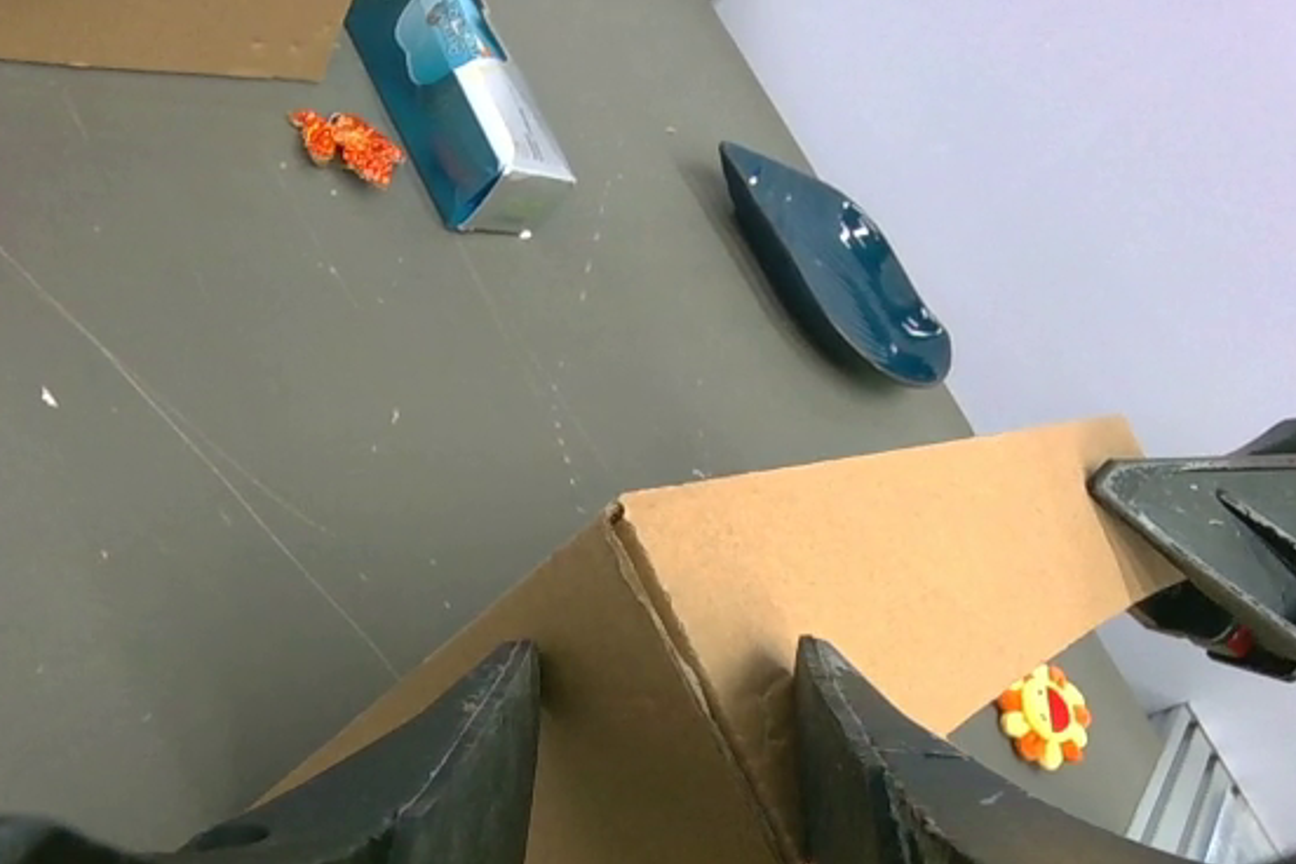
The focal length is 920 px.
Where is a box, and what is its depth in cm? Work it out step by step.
Pixel: (487, 156)
Endpoints: (399, 132), (518, 70)
Size in the image = sqrt((518 - 399)^2 + (132 - 70)^2) = 134 px
Real size ≈ 6.1 cm
Depth = focal length * real size / size in the image = 920 * 6.1 / 134 = 41.9 cm
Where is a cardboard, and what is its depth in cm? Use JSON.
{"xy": [146, 27], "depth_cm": 32.4}
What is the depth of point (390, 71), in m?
0.41
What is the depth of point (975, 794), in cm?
8.5
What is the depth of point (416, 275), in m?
0.39
